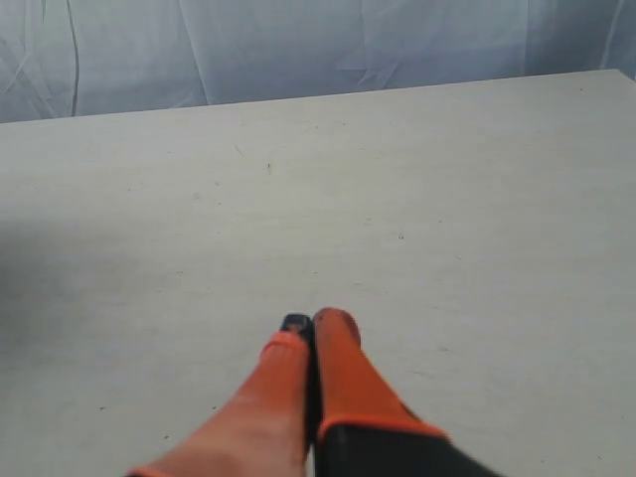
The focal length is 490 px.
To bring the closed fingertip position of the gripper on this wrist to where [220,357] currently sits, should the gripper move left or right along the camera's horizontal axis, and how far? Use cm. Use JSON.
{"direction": "left", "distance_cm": 6.4}

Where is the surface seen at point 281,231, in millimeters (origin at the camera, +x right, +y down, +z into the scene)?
(-31, 11, 430)

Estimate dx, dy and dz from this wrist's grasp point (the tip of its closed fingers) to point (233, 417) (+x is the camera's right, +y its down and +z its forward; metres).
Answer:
(-0.012, -0.003, -0.048)

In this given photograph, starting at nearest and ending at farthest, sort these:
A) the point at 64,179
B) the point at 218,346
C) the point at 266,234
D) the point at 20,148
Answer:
the point at 218,346, the point at 266,234, the point at 64,179, the point at 20,148

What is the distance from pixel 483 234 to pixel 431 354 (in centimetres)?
12.9

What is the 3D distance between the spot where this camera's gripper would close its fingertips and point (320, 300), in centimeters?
24.0

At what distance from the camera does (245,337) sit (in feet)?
1.111

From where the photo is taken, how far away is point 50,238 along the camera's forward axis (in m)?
0.455

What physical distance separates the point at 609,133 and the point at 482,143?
0.413 ft

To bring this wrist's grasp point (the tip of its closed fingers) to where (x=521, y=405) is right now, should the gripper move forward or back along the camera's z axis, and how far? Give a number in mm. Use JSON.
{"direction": "forward", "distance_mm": 157}

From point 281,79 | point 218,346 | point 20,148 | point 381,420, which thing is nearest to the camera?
point 381,420

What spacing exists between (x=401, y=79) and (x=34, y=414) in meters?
0.598

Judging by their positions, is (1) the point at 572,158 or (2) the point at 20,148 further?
(2) the point at 20,148

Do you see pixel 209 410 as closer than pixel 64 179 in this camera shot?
Yes

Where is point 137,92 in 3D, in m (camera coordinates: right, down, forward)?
(-0.275, -0.193, 0.759)

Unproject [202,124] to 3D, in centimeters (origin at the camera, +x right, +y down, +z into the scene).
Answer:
(-14.6, -11.9, 62.7)

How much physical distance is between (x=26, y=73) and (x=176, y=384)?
2.138 feet

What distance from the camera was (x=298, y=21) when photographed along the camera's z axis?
67.7 centimetres

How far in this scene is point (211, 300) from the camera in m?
0.370

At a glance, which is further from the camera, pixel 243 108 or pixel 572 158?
pixel 243 108

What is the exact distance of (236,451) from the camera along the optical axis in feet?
0.207

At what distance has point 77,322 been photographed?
0.367 metres

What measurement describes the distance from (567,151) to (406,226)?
0.645 feet

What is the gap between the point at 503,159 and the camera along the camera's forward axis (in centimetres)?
48.5

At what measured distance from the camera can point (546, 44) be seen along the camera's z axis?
0.670 meters

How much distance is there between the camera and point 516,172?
465mm

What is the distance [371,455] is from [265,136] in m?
0.539
